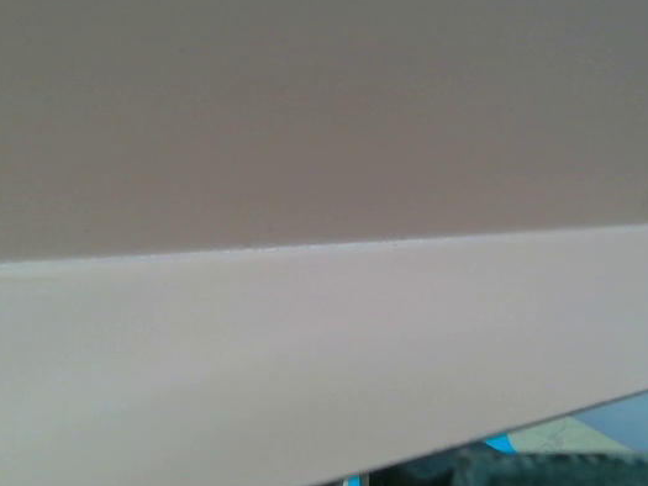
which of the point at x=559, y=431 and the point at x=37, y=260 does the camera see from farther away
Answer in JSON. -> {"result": "point at x=559, y=431"}
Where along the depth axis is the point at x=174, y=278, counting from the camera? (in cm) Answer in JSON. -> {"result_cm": 7.2}
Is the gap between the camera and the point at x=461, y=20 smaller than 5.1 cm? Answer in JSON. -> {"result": false}
